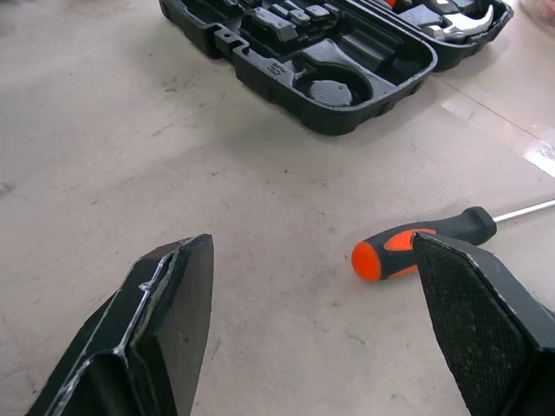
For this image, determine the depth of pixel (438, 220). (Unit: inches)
About 8 inches

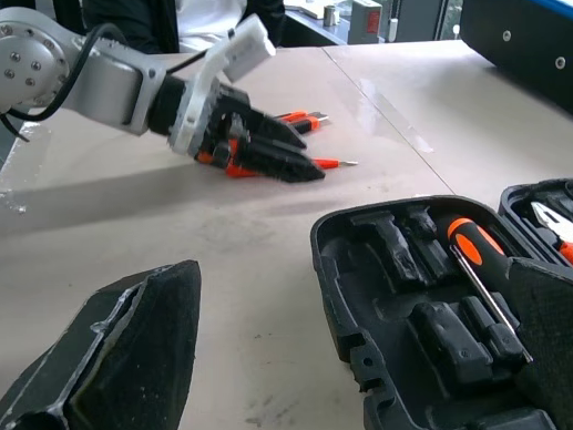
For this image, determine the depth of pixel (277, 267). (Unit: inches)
About 12 inches

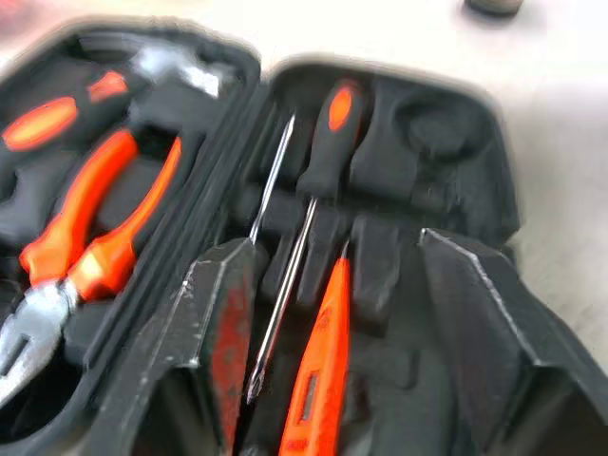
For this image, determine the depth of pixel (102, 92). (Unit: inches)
About 8 inches

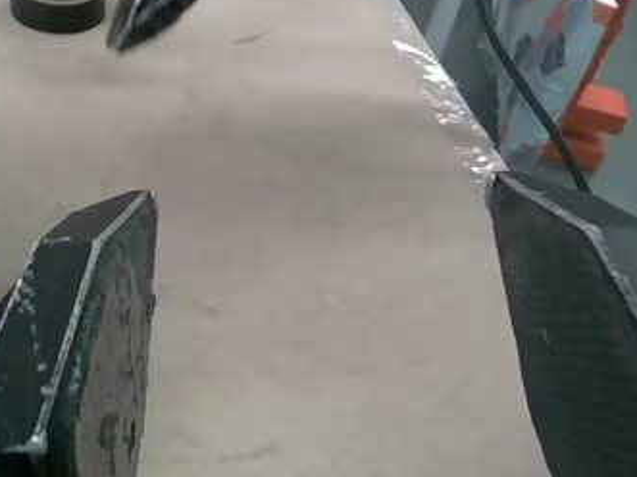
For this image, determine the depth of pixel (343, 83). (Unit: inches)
About 15 inches

